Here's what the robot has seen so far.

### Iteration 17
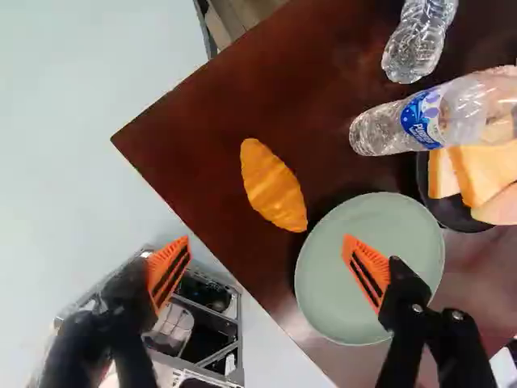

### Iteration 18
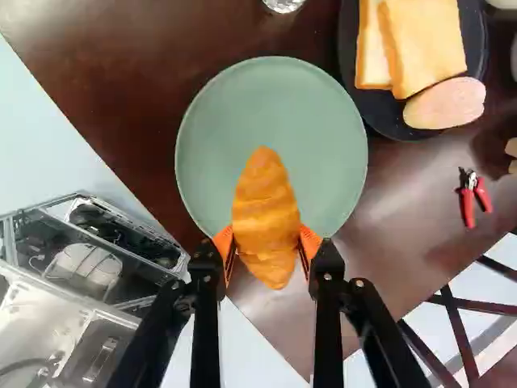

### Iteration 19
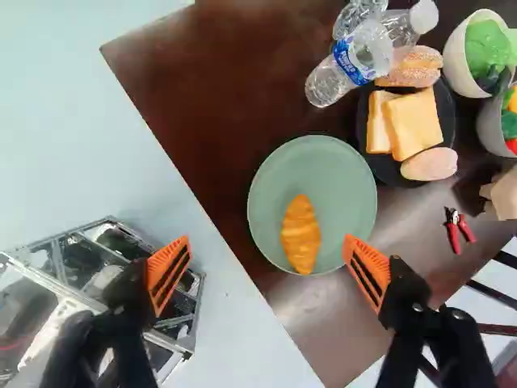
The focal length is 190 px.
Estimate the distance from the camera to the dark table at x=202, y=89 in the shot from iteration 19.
Depth: 31.2 cm.
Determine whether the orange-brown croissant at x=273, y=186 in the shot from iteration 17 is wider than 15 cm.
no
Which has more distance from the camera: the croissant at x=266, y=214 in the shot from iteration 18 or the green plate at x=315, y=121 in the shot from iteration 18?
The green plate is farther.
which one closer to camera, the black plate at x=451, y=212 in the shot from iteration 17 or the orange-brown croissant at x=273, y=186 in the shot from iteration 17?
The orange-brown croissant sits closer.
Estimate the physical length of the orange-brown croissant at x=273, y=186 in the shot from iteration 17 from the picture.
Around 12.6 cm, longest side.
